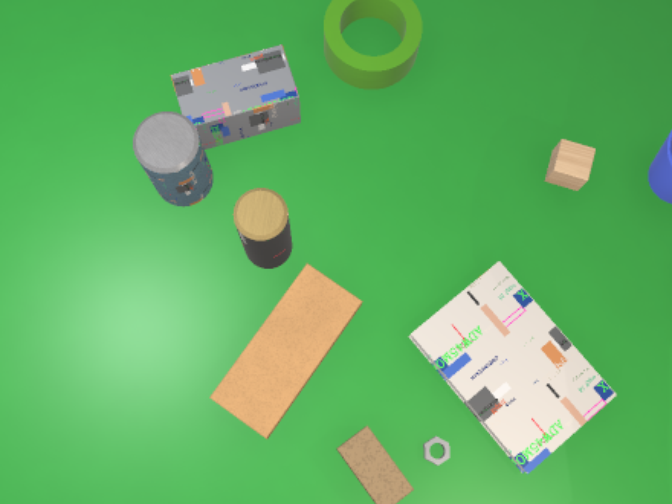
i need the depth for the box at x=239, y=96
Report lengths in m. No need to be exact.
0.87

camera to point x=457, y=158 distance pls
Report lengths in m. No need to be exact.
0.94

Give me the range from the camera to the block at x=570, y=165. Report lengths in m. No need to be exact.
0.90

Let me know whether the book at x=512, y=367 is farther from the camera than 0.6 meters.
yes

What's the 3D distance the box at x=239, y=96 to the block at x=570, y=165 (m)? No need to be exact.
0.37

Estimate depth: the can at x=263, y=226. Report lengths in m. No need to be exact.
0.78

